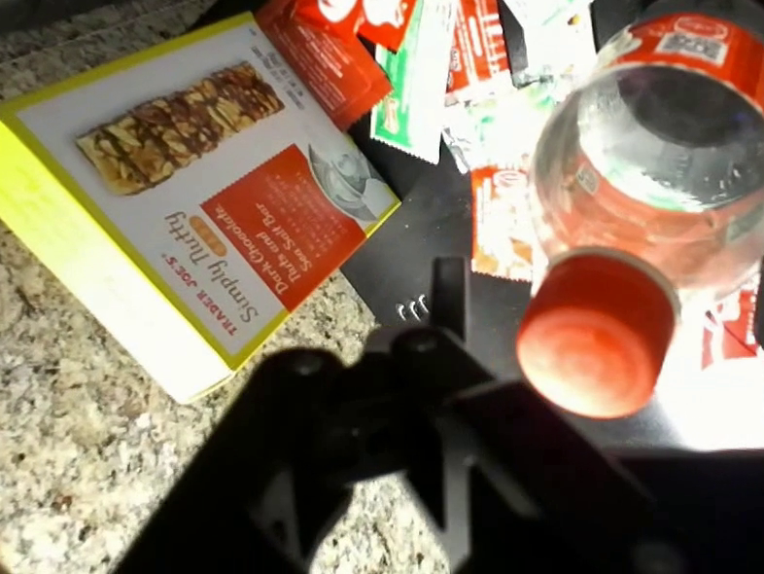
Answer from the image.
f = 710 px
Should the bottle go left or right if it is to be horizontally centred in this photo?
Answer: Left
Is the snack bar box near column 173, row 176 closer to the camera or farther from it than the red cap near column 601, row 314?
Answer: Farther
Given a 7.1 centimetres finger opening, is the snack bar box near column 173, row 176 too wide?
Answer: Yes
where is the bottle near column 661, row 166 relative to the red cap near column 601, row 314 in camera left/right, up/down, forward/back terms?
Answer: Right 2.0 centimetres, then up 3.1 centimetres, then forward 3.5 centimetres
